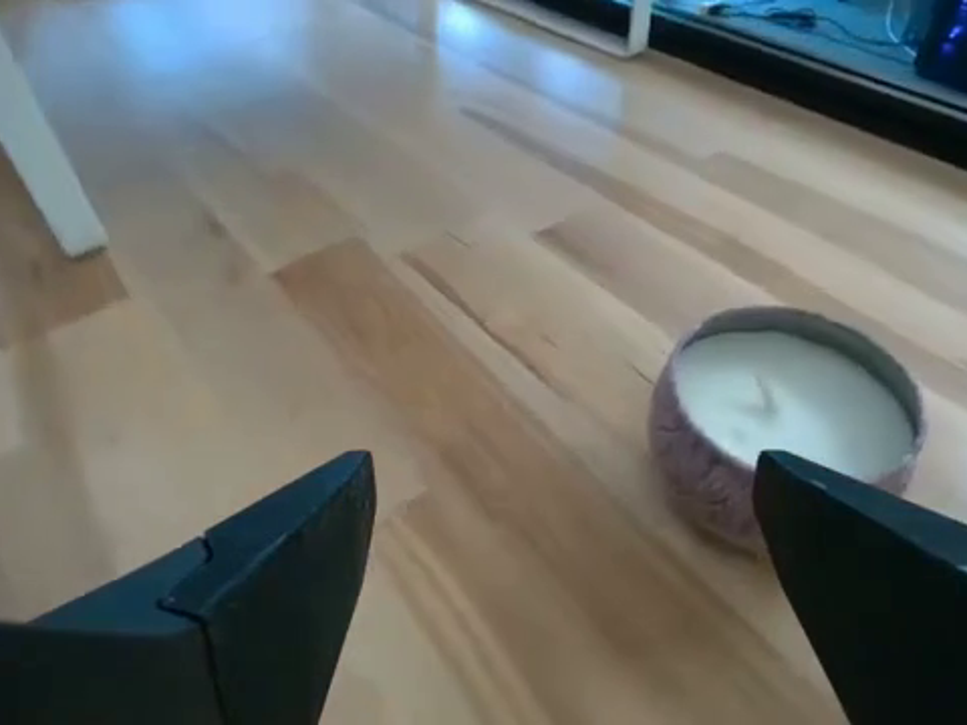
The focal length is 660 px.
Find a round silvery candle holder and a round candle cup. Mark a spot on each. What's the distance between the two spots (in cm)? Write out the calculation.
Round silvery candle holder: at (708, 472), depth ≈ 14.5 cm
Round candle cup: at (778, 381), depth ≈ 16.4 cm
Gap in the image plane ≈ 3.1 cm
Depth gap = 16.4 - 14.5 = 1.9 cm
Total distance = sqrt(gap in the image plane^2 + depth gap^2) = sqrt(3.1^2 + 1.9^2) = 3.6 cm
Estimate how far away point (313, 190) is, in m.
0.288
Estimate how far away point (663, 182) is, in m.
0.289
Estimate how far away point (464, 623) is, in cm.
15.3
